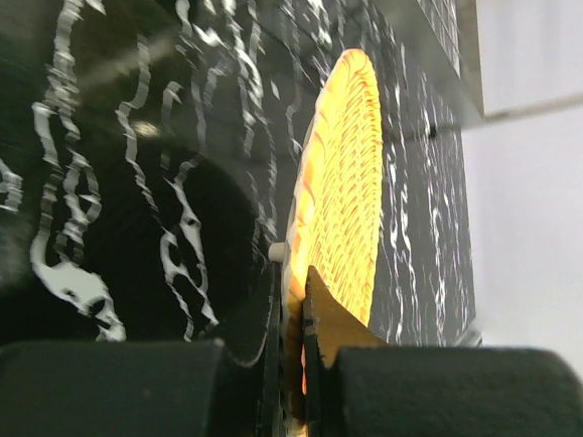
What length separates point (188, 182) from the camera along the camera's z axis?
0.204 m

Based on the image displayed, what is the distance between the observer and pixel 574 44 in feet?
2.358

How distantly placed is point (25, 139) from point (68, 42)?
0.046m

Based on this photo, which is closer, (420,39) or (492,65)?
(420,39)

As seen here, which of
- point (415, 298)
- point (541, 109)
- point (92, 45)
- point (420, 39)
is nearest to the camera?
point (92, 45)

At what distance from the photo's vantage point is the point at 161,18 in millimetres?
198

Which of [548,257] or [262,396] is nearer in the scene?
[262,396]

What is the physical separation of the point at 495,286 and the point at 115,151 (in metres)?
0.807

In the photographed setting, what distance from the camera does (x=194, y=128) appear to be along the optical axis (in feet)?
0.691

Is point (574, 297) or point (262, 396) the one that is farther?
point (574, 297)

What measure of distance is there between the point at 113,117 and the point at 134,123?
1.0cm

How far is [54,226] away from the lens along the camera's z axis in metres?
0.149

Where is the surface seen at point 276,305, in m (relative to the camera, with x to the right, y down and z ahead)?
(-0.004, 0.024, 0.107)

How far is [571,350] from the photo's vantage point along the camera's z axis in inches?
28.12

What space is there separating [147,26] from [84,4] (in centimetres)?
3.0

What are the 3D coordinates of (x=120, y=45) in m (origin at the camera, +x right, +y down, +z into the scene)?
(-0.077, -0.078, 0.179)

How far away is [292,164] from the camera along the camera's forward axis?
28.4cm

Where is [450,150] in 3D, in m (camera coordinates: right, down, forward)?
(0.292, -0.125, 0.713)

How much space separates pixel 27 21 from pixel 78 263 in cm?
9.2

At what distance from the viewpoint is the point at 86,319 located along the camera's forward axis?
155 mm

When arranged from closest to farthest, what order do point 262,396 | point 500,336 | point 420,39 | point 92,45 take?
point 262,396, point 92,45, point 420,39, point 500,336

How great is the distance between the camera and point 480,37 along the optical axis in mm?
808

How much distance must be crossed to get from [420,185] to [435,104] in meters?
0.191
